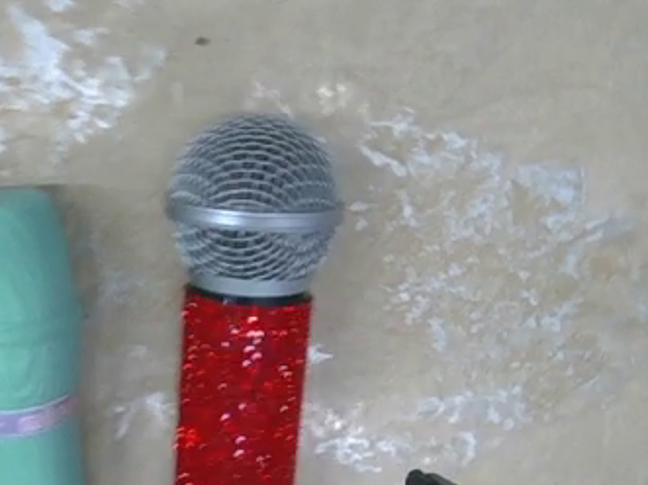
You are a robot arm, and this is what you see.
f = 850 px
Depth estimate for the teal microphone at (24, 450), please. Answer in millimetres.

240 millimetres

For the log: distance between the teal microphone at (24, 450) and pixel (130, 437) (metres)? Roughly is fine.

0.05 metres

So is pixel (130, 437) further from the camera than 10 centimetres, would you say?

yes

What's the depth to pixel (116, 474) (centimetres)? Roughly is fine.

28 centimetres

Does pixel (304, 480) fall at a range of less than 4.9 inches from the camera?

no

